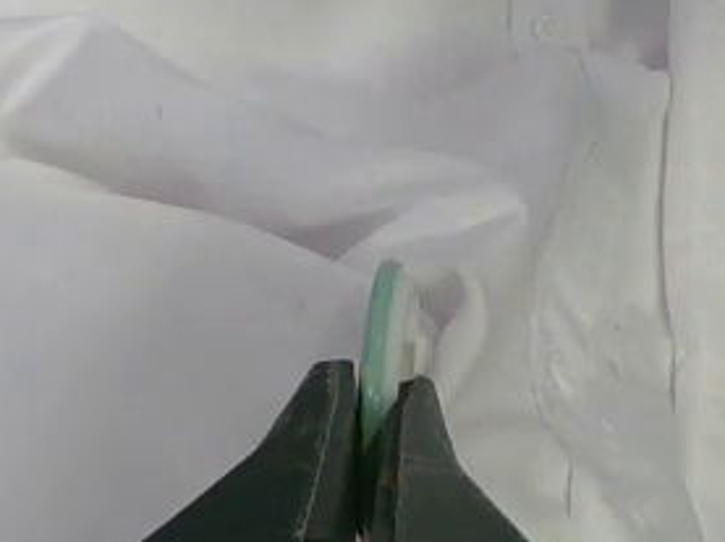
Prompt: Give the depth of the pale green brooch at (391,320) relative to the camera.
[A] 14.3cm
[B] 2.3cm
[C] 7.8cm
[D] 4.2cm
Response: A

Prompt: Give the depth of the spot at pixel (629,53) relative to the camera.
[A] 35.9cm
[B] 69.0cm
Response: A

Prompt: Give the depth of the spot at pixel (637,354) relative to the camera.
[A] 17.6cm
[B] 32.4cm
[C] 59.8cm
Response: B

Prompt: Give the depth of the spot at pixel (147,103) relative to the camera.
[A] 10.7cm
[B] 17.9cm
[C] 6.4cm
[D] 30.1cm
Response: D

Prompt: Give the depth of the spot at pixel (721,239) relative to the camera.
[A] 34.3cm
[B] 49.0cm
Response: A

